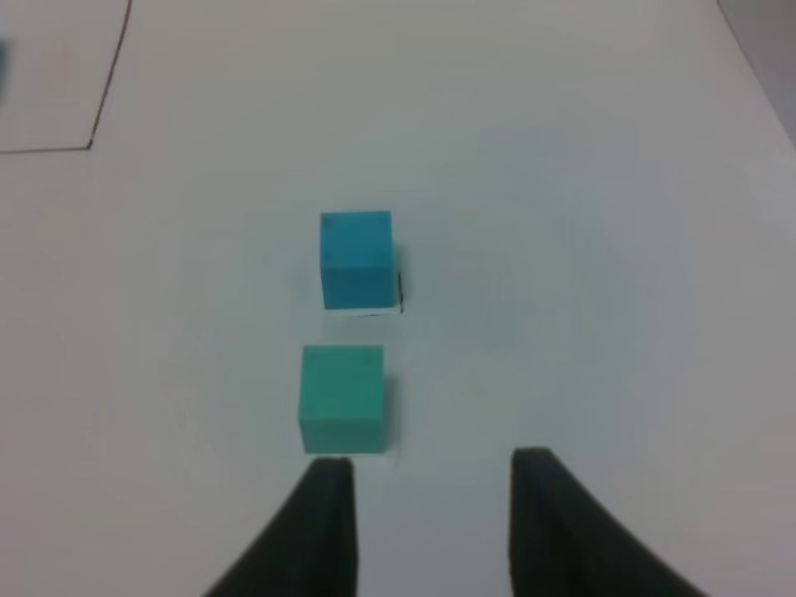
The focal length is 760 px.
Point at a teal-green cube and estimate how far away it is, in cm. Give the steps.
Position in the image: (341, 403)
Endpoints: (342, 346), (342, 453)
Size in pixels = 453 - 346 = 107 px
Real size ≈ 5.4 cm
Distance = focal length · real size / size in pixels = 760 · 5.4 / 107 = 38.4 cm
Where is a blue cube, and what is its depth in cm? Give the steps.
Position in the image: (357, 260)
Endpoints: (356, 213), (359, 309)
Size in pixels = √((359 - 356)² + (309 - 213)²) = 96 px
Real size ≈ 5.5 cm
Distance = focal length · real size / size in pixels = 760 · 5.5 / 96 = 43.5 cm
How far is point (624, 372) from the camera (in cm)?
41.9
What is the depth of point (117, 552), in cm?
35.2
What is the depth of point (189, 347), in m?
0.422
